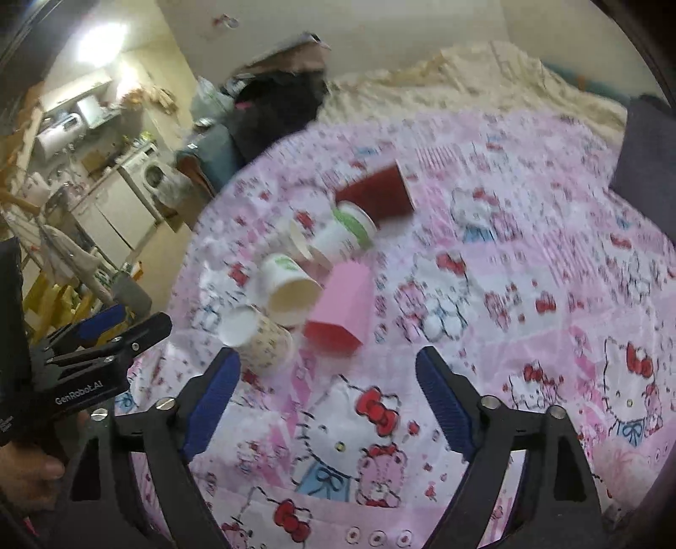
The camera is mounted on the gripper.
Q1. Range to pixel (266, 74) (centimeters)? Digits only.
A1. 89.1

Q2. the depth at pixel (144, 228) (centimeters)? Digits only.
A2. 219.6

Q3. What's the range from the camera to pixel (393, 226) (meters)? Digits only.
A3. 0.395

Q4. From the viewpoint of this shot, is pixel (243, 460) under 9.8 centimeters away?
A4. nope

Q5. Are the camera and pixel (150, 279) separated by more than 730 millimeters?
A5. yep

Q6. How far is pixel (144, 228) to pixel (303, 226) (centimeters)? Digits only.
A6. 258.8

